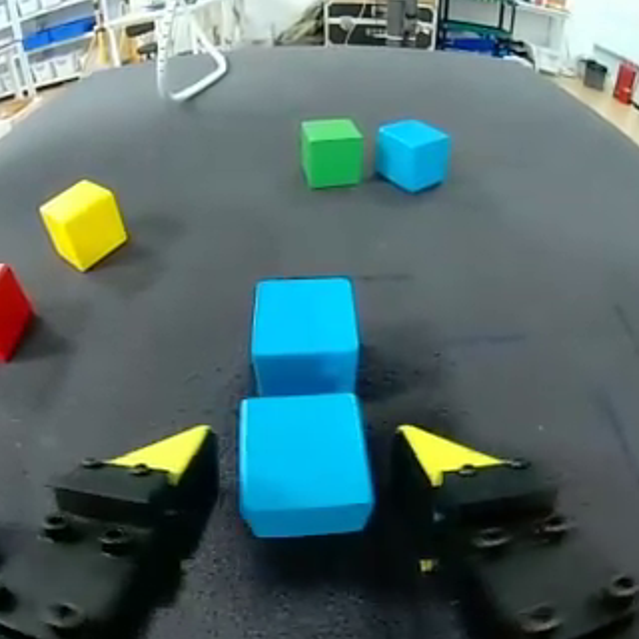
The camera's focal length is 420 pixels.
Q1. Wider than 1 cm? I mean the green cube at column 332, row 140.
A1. Yes

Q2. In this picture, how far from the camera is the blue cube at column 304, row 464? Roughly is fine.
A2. About 9 cm

